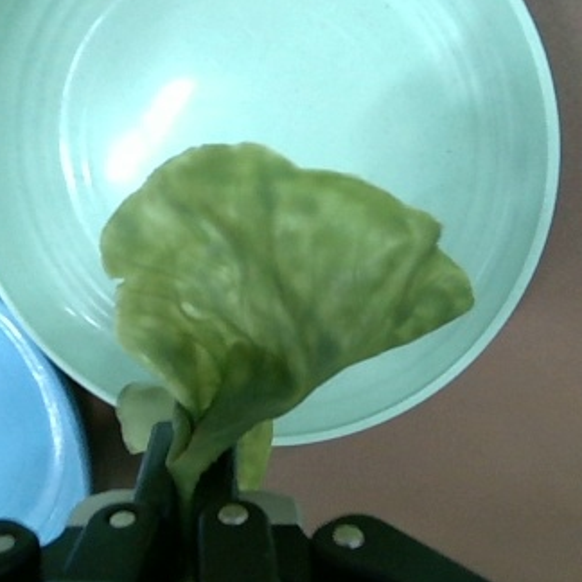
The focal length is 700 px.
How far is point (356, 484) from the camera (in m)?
0.273
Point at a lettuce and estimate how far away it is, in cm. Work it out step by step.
Pixel: (266, 273)
Edges: (119, 398), (375, 187)
Span in pixels = √((375 − 119)² + (398 − 187)²) = 332 px
True span ≈ 7.5 cm
Distance = focal length × true span / span in pixels = 700 × 7.5 / 332 = 15.8 cm
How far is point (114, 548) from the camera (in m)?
0.107
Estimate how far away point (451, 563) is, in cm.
10.3
